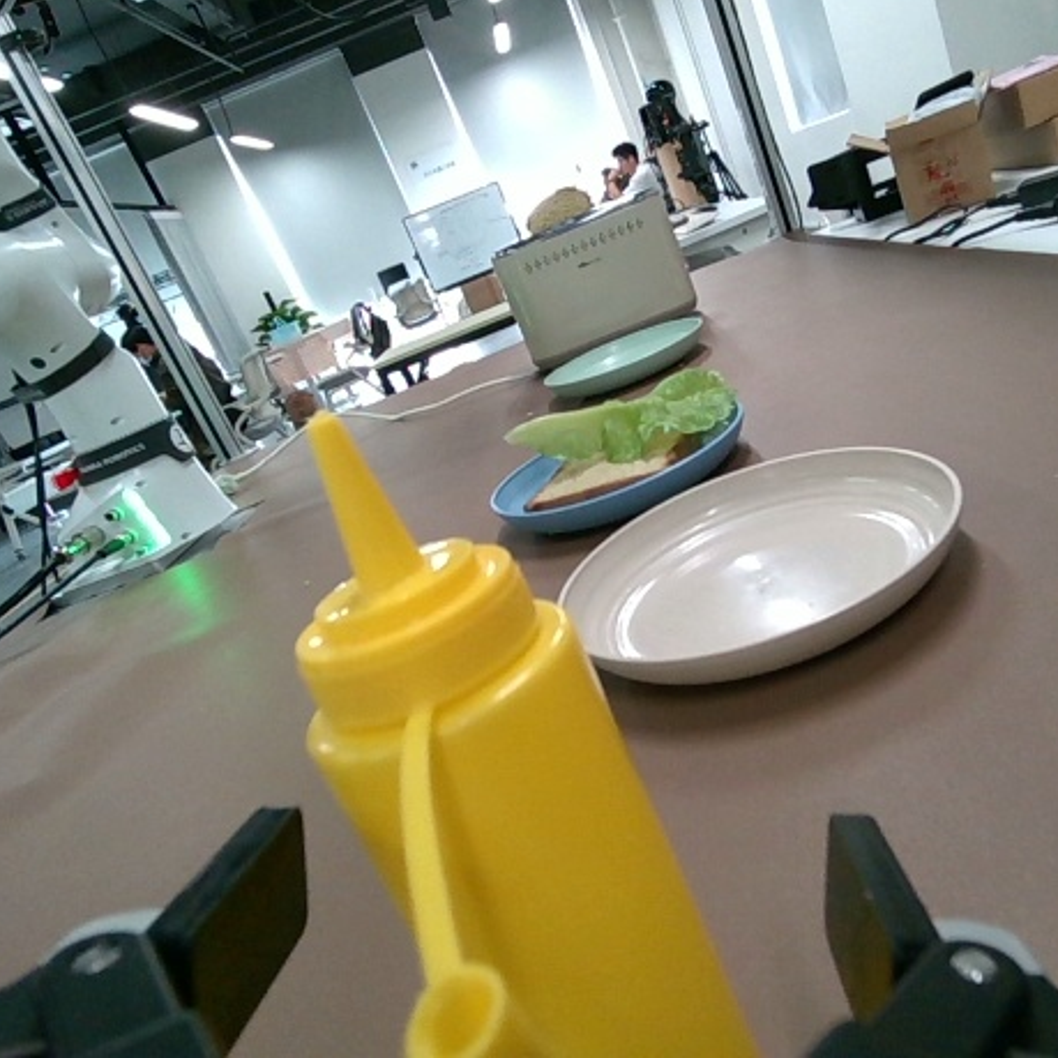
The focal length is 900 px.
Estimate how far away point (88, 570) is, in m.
1.046
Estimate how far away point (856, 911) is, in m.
0.129
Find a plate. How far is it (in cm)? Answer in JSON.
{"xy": [777, 561], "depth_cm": 44.3}
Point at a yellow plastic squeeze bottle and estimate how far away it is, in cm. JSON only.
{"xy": [466, 741], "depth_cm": 12.4}
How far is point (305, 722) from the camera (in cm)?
49.0
